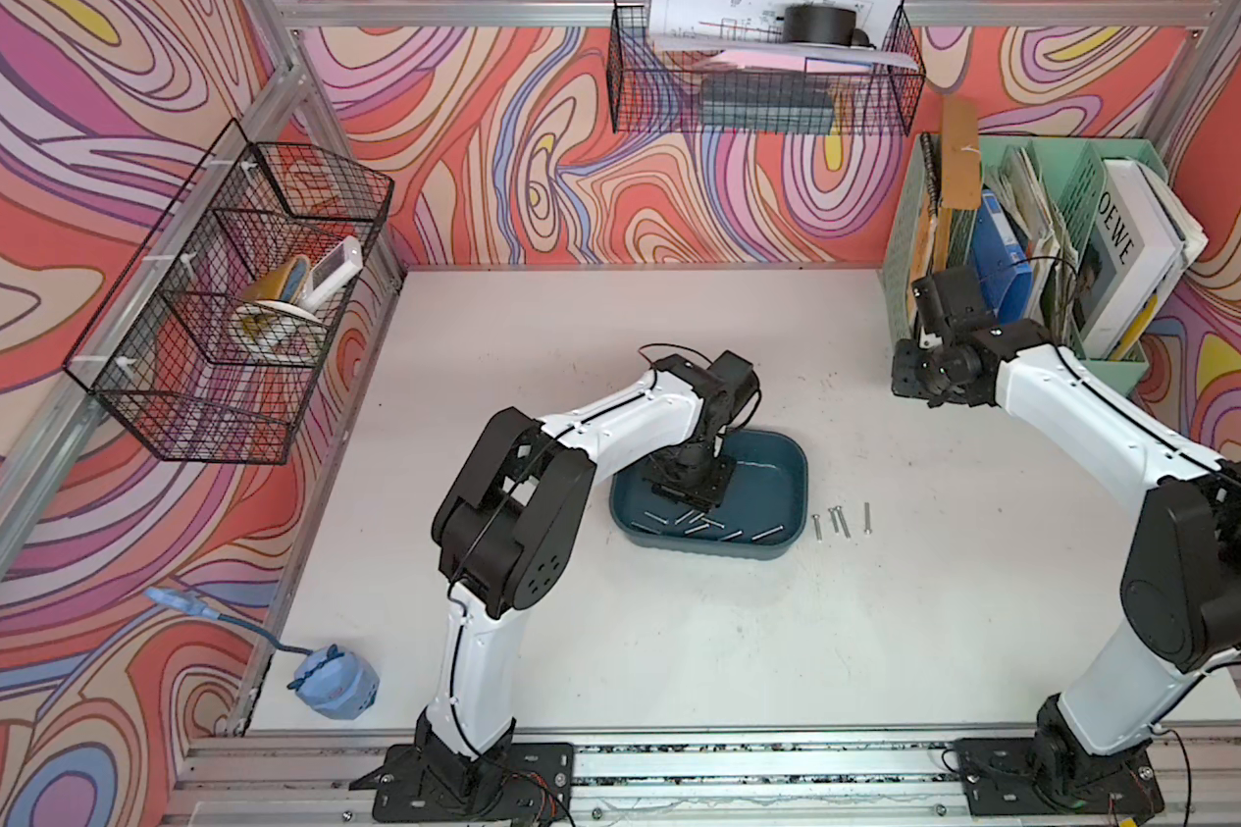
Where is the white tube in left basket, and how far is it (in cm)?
(333, 271), 75.9 cm
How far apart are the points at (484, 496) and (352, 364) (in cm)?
72.6
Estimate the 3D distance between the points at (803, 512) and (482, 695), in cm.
42.2
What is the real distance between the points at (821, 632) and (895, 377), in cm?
31.7
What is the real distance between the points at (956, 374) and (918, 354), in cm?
15.7
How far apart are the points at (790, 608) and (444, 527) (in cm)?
48.0
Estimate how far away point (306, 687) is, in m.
0.732
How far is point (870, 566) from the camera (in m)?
0.905
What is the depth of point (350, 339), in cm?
113.2
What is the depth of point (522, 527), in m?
0.523
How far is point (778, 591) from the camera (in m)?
0.893
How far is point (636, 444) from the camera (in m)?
0.615
